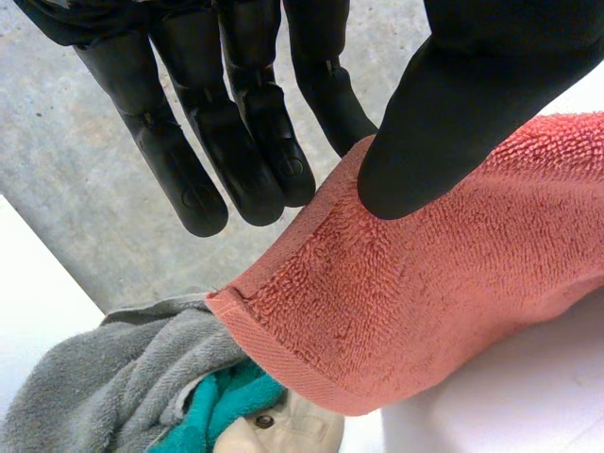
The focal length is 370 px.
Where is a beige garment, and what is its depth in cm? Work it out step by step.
Location: (293, 429)
Opposite edges: (235, 421), (343, 421)
Apparent span = 343 - 235 = 108 px
Real span ~ 8.9 cm
Depth = focal length * real span / apparent span = 370 * 8.9 / 108 = 30.5 cm
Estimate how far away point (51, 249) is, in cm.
64.9
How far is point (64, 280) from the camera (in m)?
0.65
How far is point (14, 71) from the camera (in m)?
0.58
